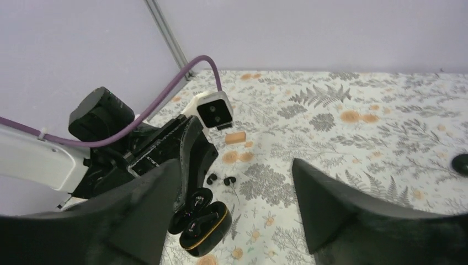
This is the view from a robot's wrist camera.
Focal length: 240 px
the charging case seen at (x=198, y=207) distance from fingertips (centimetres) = 10
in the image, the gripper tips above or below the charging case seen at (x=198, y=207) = above
